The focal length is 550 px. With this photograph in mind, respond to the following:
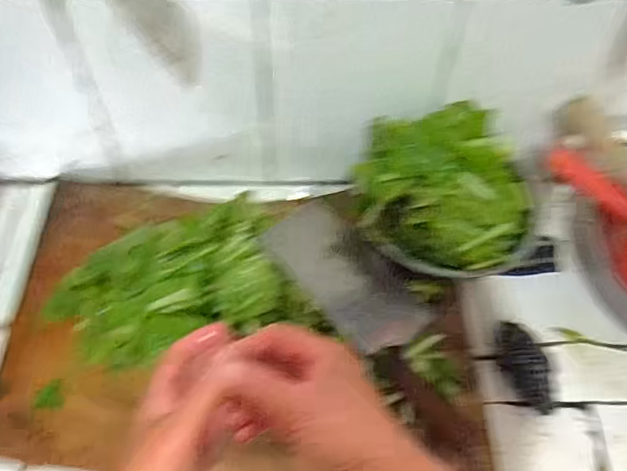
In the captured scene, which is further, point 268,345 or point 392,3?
point 392,3

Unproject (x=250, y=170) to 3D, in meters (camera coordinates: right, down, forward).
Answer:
(-0.085, -0.087, 0.737)

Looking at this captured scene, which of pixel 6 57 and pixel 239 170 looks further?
pixel 239 170

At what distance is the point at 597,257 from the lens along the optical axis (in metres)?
0.650

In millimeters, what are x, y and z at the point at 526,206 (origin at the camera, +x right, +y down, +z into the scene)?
(234, -32, 605)

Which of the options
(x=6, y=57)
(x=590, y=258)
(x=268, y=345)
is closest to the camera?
(x=268, y=345)

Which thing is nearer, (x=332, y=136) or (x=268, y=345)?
(x=268, y=345)

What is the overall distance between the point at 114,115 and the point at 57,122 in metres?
0.075

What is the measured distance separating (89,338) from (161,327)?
0.085 metres

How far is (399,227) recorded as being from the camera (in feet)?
1.907

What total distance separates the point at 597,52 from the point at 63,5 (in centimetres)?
57.6

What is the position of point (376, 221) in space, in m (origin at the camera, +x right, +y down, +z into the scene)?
(0.067, -0.015, 0.588)

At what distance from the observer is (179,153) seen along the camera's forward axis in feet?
2.320

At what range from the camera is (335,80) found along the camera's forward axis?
0.624m

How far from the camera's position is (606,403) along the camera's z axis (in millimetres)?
596

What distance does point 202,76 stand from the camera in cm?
61.7

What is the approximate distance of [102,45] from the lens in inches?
23.00

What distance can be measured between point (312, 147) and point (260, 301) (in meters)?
0.245

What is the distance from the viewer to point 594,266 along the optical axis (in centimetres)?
66.8

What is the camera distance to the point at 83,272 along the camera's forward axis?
58.8 cm

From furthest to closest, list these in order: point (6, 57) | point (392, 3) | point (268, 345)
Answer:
point (6, 57)
point (392, 3)
point (268, 345)

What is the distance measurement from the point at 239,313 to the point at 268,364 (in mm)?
212

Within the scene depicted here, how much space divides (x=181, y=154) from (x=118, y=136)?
78mm
